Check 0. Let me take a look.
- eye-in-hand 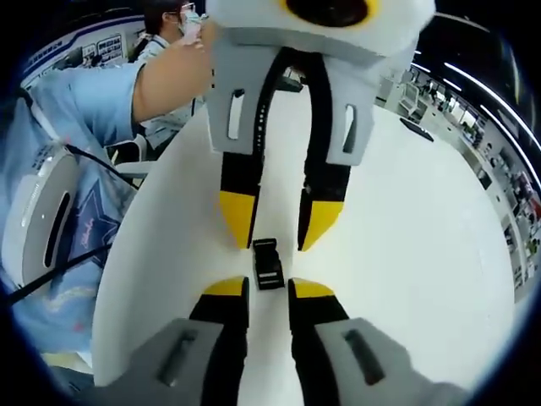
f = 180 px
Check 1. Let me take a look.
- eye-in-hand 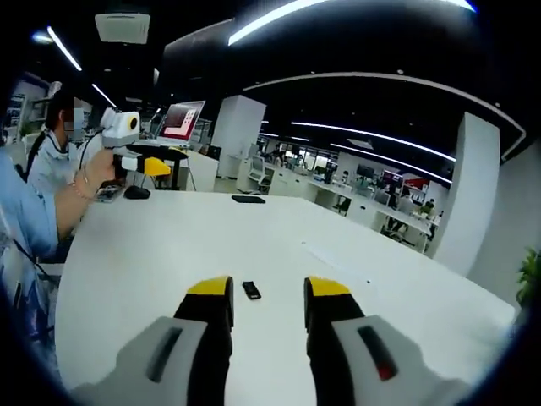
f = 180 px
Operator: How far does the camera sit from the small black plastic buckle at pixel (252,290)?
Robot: About 27 centimeters
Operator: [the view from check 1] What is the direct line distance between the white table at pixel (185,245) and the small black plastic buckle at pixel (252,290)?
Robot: About 17 centimeters
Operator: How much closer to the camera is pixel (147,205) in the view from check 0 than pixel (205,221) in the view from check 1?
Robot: 32 centimeters
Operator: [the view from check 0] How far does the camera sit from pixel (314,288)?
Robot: About 9 centimeters
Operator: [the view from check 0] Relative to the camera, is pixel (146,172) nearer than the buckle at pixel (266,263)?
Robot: No
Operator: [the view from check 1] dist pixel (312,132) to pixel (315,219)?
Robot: About 390 centimeters
